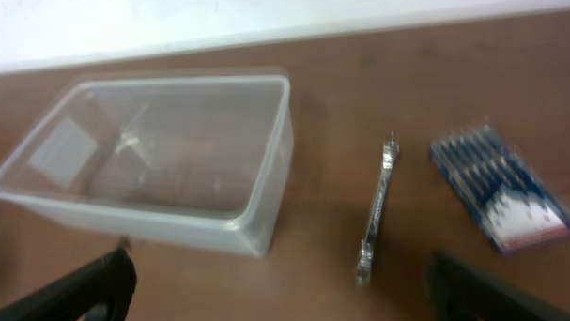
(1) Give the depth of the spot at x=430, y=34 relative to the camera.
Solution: 48.9 centimeters
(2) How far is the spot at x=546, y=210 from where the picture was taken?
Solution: 28.8 centimeters
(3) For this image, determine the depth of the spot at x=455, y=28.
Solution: 48.4 centimeters
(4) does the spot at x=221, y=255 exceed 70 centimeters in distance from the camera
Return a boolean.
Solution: False
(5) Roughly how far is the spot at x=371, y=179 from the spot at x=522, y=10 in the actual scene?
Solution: 39.0 centimeters
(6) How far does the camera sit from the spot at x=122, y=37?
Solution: 59.1 centimeters
